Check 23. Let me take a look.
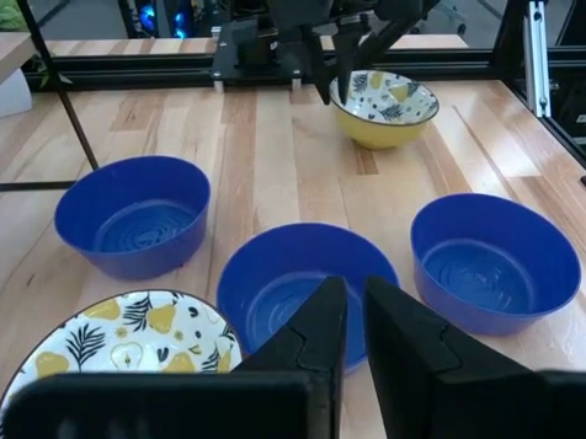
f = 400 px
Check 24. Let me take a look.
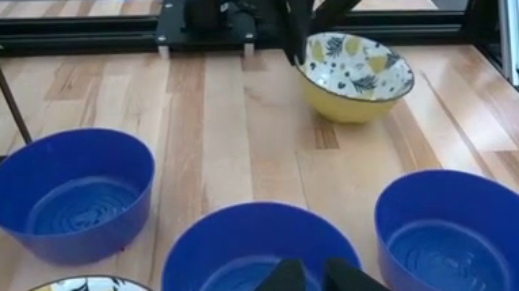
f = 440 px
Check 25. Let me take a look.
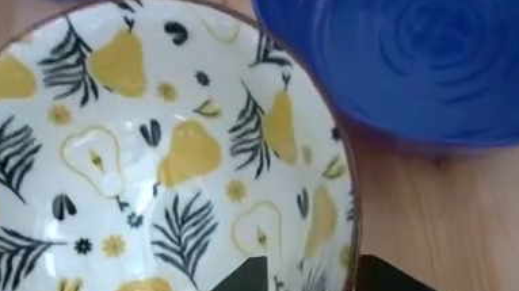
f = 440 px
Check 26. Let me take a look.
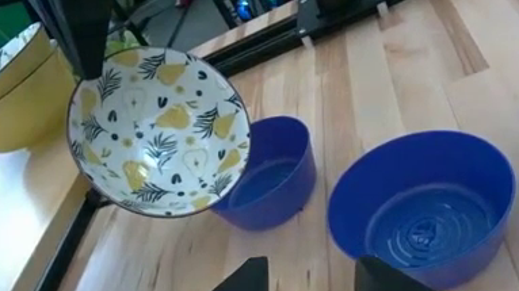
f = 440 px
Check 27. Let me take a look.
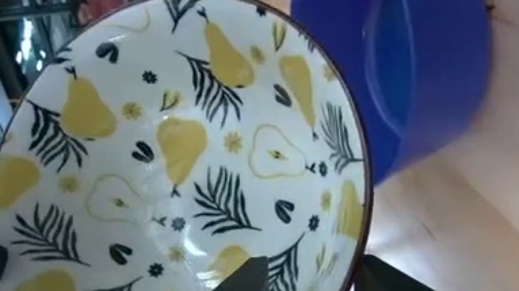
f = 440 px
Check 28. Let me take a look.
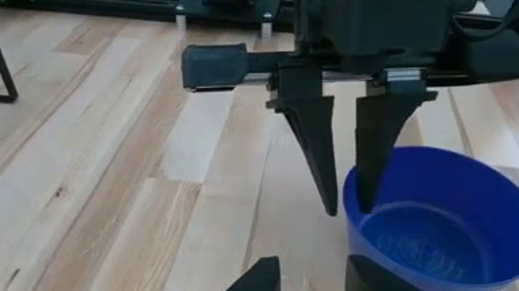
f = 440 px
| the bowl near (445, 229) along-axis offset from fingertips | 0.17m |
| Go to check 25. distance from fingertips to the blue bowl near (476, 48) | 0.11m |
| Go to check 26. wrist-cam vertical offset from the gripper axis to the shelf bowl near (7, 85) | Up 0.03m |
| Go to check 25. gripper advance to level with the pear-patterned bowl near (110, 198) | 0.04m |
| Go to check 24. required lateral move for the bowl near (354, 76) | Right |
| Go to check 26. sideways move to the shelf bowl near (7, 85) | Left 0.21m |
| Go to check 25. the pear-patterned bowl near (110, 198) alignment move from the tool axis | Left 0.07m / up 0.01m |
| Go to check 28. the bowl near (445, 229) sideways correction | Right 0.10m |
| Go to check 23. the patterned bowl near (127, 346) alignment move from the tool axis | Left 0.14m / down 0.11m |
